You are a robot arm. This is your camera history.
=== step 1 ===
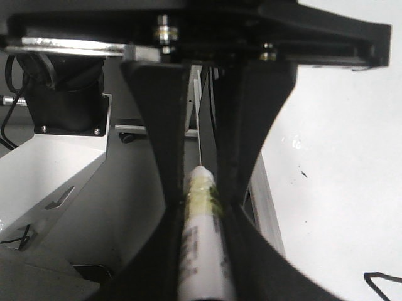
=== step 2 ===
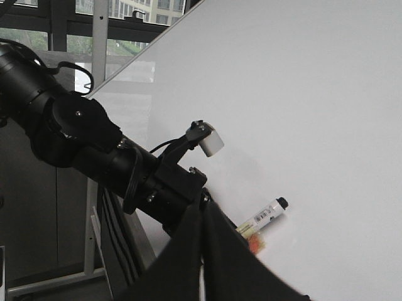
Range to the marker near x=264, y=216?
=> about 13.6 in
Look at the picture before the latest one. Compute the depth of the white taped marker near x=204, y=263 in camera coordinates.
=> about 3.1 in
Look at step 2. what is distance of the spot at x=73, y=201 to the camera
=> about 42.9 in
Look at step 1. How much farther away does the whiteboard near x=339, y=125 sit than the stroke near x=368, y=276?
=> about 2.9 in
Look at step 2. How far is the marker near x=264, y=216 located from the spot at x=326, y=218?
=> about 2.6 in
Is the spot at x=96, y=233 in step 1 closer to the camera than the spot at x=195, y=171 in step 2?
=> no
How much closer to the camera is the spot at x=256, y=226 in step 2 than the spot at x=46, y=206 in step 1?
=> 3.2 in
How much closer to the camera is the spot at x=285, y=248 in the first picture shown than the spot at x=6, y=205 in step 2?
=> 28.1 in
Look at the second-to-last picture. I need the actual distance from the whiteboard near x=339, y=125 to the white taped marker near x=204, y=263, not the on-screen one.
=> about 11.0 in
